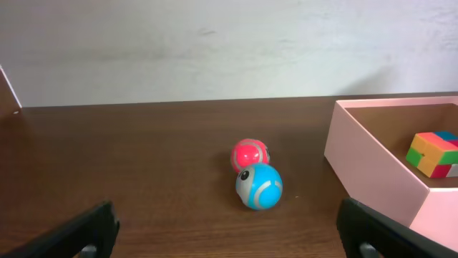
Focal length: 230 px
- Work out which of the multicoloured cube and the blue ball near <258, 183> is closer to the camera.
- The blue ball
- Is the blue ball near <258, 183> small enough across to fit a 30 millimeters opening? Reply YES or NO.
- NO
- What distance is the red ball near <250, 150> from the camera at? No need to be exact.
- Roughly 331 millimeters
